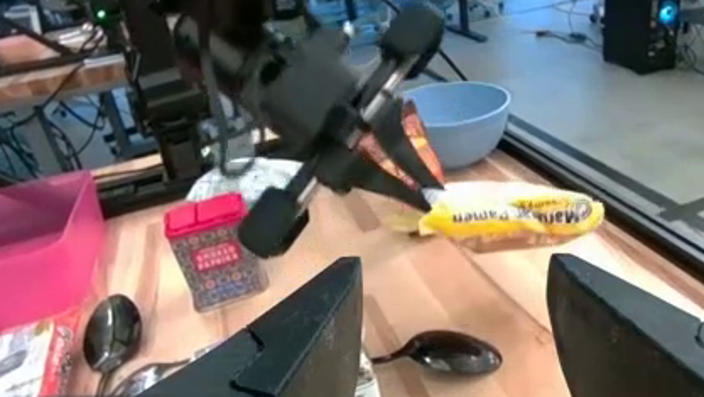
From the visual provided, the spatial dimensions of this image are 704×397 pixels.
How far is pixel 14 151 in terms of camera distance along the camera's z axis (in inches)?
67.37

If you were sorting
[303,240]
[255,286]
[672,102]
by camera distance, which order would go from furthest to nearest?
[672,102] → [303,240] → [255,286]

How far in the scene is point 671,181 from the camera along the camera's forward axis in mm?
2134

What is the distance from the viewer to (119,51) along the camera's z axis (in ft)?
5.287

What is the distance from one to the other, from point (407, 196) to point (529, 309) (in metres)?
0.145

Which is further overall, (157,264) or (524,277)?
(157,264)

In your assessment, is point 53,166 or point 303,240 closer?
point 303,240

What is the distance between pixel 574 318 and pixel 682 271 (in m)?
0.385

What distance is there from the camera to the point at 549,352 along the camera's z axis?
36.9cm

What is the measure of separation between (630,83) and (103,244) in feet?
10.887

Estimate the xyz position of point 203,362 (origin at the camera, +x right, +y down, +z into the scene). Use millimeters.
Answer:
(-17, 20, 68)

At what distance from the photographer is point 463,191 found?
1.152 feet

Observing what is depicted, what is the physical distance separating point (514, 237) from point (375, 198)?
0.297 metres

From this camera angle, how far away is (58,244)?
51.2 centimetres

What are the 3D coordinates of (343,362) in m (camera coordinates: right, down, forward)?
(-0.001, 0.025, 0.086)

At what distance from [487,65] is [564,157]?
362.6cm

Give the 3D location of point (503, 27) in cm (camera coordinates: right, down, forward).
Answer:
(138.7, -155.4, 485.9)

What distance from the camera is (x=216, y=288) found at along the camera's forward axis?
0.484 metres

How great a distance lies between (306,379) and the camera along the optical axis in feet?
0.227

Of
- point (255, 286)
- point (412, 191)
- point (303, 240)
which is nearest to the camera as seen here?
point (412, 191)

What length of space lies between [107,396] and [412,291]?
0.782ft

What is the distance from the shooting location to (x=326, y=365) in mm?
78

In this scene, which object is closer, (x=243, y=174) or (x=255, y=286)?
(x=255, y=286)
